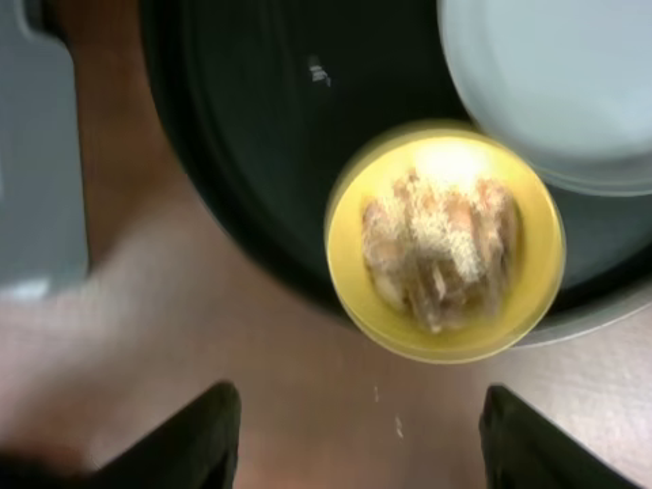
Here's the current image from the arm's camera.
What's the depth of pixel <8, 88> in this frame? No need to be exact. 265 mm.
At what distance from the camera does pixel <406, 241> appear? No need to be exact. 258 mm.
Tell me how far into the scene pixel <68, 174> sits, measured from the camera. No need to be exact. 312 mm.
What is the distance between the camera and pixel <315, 435>? No need to be exact. 343 mm.
Guess how far pixel <576, 78> is from the lens. No need to be exact. 234 mm.
